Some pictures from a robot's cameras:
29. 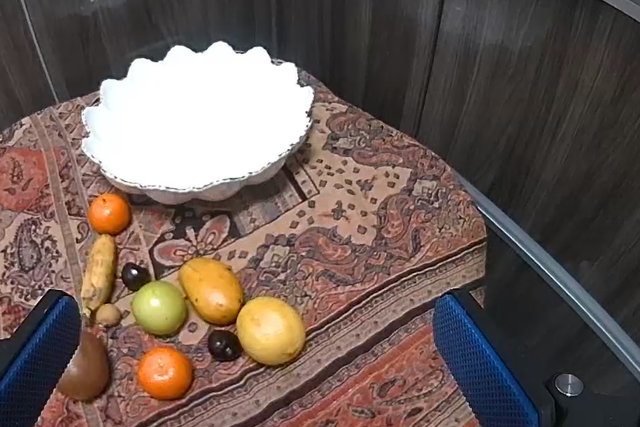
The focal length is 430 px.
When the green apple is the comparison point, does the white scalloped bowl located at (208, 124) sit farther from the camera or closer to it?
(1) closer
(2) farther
2
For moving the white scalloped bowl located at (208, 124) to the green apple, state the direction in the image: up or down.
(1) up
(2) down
2
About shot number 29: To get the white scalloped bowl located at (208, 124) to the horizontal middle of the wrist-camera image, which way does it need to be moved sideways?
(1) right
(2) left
1
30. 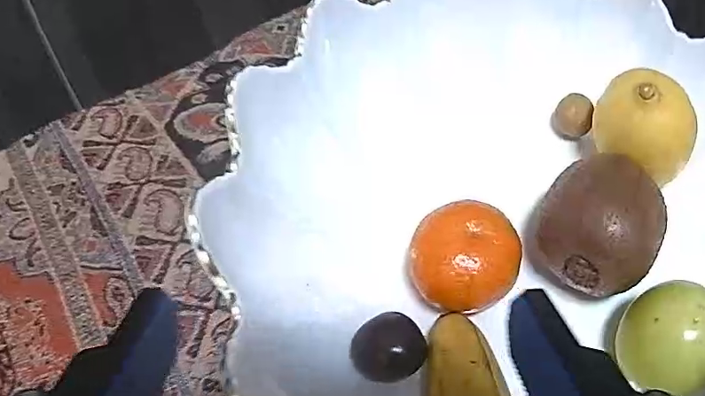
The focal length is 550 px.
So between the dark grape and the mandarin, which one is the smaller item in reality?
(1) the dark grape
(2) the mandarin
1
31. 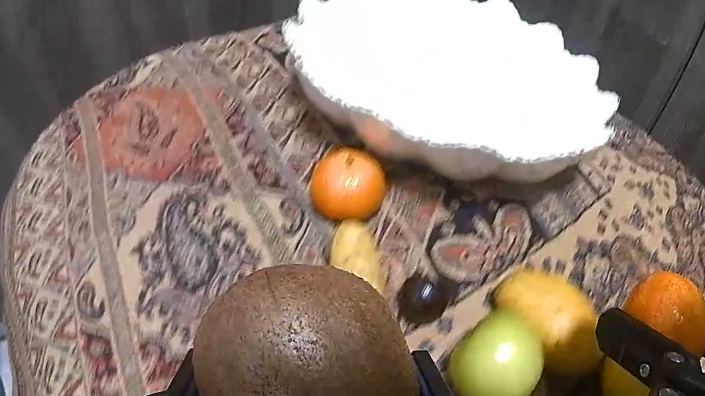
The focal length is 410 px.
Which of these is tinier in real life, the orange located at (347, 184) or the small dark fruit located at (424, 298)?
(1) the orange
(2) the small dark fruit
2
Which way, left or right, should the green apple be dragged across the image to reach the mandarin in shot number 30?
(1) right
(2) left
2
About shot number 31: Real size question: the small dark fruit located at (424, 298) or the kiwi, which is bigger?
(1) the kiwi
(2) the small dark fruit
1
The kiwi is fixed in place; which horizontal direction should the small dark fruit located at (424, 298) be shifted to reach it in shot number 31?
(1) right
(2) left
2
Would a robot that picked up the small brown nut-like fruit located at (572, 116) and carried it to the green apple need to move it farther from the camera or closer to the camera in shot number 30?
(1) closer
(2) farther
1
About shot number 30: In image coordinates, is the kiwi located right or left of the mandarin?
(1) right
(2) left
1
